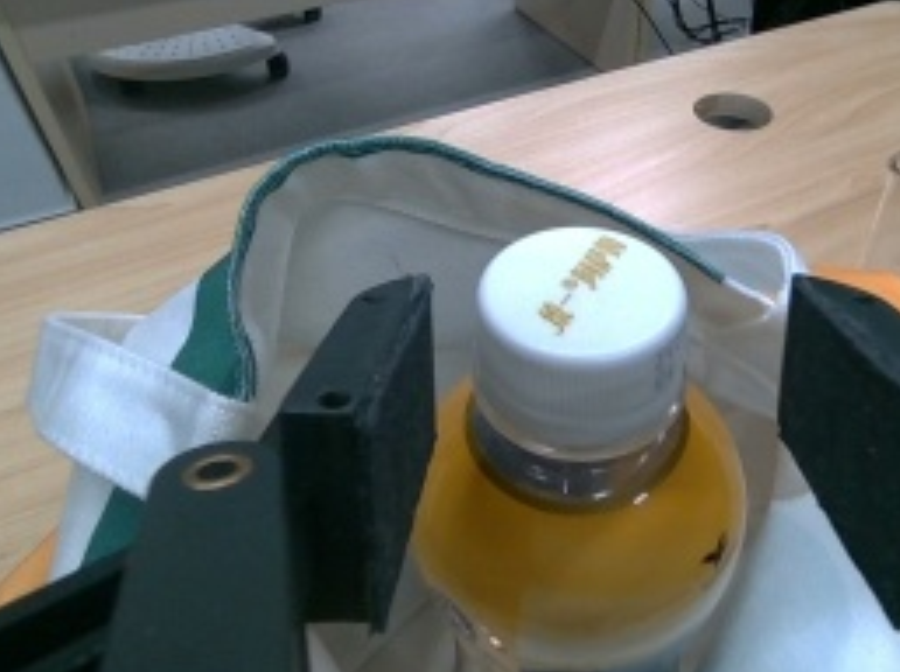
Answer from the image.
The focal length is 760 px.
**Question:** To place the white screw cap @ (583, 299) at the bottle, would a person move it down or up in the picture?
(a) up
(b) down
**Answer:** (b)

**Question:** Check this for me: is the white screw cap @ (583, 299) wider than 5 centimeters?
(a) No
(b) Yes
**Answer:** (a)

